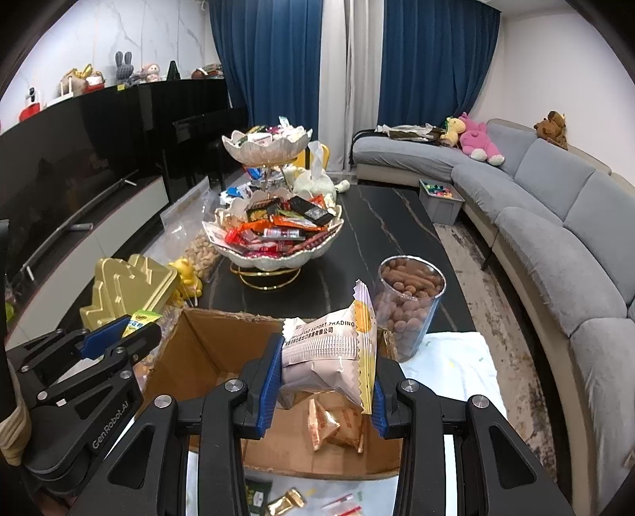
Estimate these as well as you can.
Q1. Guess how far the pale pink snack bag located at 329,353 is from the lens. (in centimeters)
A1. Seen from the camera, the pale pink snack bag located at 329,353 lies at a depth of 9.2 cm.

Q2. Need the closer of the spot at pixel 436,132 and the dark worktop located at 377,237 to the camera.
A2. Between the spot at pixel 436,132 and the dark worktop located at 377,237, the one more in the foreground is the dark worktop located at 377,237.

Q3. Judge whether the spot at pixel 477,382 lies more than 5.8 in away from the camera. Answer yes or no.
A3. yes

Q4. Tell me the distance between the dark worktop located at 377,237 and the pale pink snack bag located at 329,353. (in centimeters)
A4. The pale pink snack bag located at 329,353 lies at a distance from the dark worktop located at 377,237 of about 58.1 cm.

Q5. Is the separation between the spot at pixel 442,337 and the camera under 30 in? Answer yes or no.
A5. yes

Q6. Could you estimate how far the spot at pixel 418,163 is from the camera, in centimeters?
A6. In camera coordinates, the spot at pixel 418,163 has a depth of 153.2 cm.

